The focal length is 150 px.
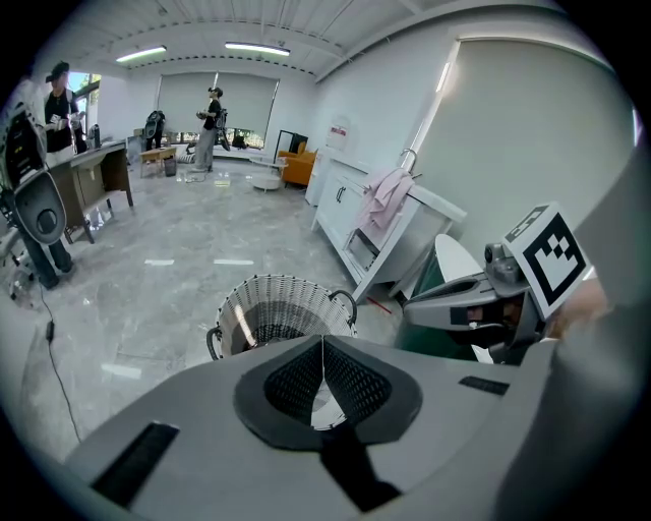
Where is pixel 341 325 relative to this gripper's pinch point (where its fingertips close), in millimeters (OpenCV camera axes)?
(54, 154, 363)

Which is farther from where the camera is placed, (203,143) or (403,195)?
(203,143)

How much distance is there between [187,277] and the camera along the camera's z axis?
0.784 m

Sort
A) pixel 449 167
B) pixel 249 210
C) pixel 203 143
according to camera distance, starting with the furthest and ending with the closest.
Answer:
pixel 203 143 → pixel 249 210 → pixel 449 167

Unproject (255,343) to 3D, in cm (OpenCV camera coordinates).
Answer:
(-29.7, 37.1, 61.2)

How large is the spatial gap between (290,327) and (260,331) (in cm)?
13.5

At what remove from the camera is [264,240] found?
128.9 cm

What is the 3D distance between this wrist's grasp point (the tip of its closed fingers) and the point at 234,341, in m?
0.484

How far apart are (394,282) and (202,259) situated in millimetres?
1571

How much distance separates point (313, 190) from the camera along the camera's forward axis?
84.16 inches

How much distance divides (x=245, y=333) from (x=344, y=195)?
41.55 inches

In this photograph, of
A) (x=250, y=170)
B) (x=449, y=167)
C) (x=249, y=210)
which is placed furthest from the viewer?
(x=250, y=170)

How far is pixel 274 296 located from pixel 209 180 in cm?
277.7

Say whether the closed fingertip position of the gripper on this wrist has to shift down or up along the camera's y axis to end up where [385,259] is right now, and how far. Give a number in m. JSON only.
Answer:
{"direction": "up", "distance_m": 0.059}

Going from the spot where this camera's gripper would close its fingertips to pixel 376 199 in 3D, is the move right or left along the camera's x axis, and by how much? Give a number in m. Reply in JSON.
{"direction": "right", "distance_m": 0.236}

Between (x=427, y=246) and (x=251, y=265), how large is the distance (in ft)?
3.998

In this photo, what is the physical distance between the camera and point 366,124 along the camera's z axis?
4.817ft

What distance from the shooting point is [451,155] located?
2.735ft

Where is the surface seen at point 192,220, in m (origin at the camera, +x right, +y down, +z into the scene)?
(-1.261, -0.399, 1.216)

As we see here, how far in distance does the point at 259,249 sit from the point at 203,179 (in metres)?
2.234

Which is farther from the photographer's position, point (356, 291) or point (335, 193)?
point (335, 193)

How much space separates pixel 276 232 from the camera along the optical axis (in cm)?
143.8

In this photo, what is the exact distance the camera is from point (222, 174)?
8.185 feet

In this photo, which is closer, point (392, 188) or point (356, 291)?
point (392, 188)

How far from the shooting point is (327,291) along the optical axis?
0.506 metres

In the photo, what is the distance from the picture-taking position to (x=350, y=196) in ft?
3.348

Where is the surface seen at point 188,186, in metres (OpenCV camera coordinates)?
(-2.021, -1.130, 1.760)
